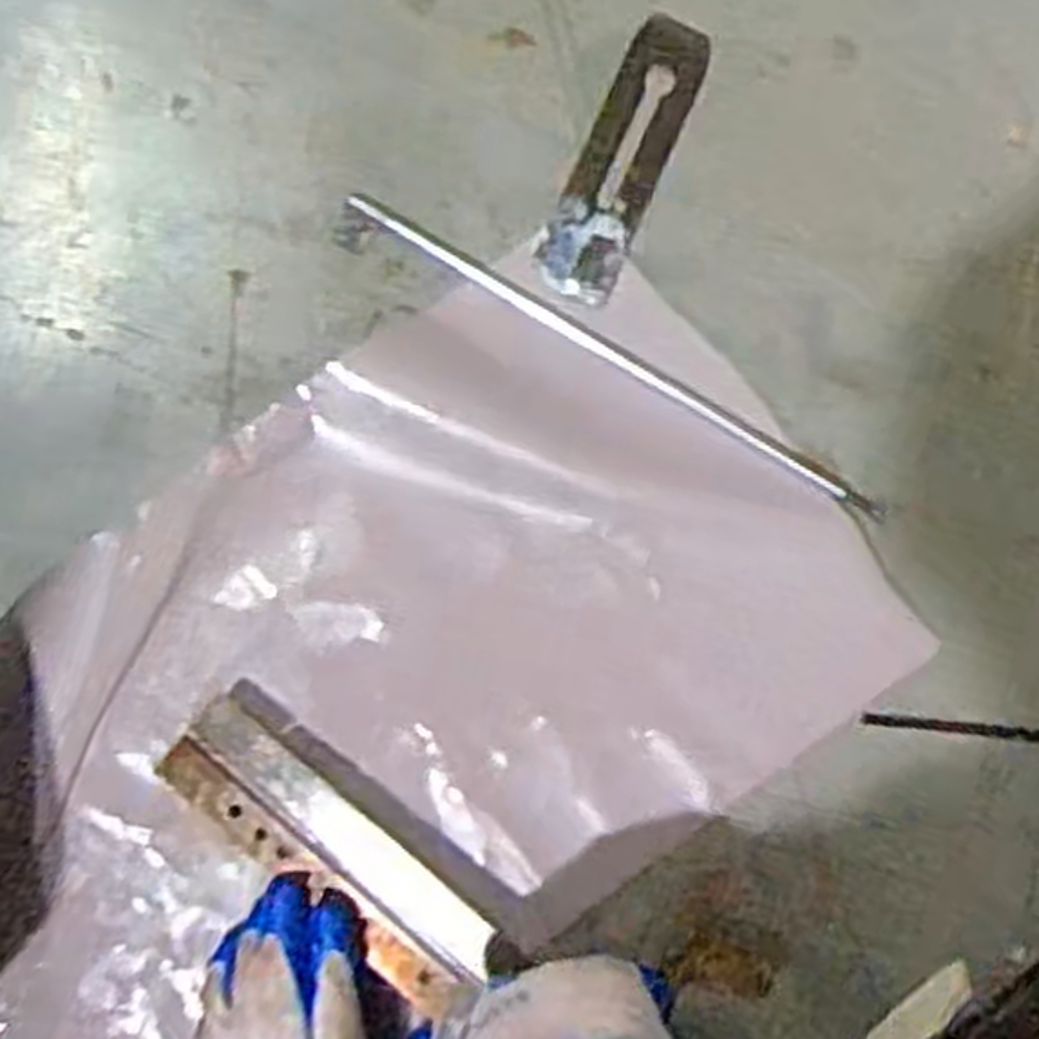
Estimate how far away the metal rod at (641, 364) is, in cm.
70.1
